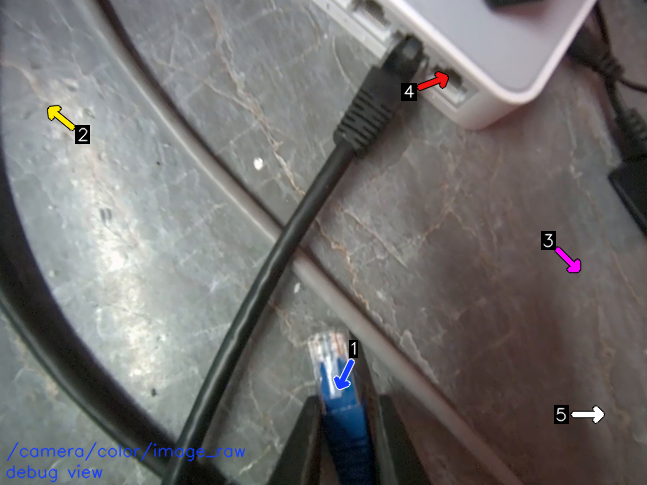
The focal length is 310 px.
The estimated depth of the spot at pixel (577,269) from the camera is 4 in.
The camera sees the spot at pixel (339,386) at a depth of 4 in.
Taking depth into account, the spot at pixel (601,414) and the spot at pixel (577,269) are 2 in apart.
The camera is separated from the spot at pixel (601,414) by 4 in.
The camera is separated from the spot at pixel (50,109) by 4 in.
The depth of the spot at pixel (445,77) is 4 in.
